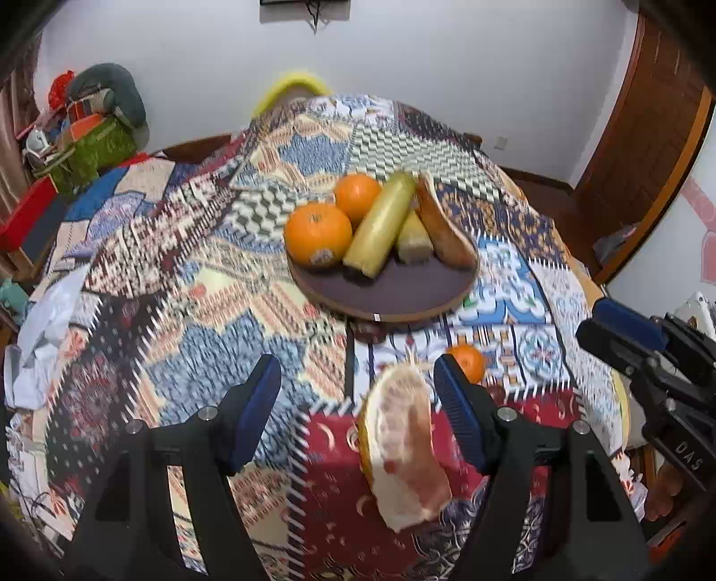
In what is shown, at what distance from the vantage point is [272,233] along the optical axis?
11.53 inches

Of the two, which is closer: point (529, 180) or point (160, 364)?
point (160, 364)

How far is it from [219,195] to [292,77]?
3.771 feet

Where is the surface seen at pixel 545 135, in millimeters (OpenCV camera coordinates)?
(1276, -1046, 1340)

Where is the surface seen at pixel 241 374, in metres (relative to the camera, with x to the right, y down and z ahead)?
(-0.087, 0.065, 0.185)

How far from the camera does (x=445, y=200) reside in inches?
14.37

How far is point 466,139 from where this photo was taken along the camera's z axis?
555mm

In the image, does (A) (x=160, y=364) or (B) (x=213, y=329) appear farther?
(B) (x=213, y=329)

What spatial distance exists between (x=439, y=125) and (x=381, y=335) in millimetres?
565

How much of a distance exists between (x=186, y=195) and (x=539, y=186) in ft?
7.226

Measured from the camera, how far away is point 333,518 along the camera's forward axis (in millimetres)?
125

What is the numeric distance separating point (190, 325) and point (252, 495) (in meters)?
0.145

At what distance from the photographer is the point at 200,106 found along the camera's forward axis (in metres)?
1.024

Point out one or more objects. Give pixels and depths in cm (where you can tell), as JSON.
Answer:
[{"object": "dark round plate", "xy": [389, 293], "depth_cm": 24.6}, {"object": "wooden door", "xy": [645, 148]}, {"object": "peeled pomelo wedge", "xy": [403, 447], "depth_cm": 15.0}, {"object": "small orange", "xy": [468, 362]}]

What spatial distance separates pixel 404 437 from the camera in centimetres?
15.5

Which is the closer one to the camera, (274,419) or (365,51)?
(274,419)

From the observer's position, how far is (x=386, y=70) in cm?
105.1

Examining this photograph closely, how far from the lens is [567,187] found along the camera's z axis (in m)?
1.688
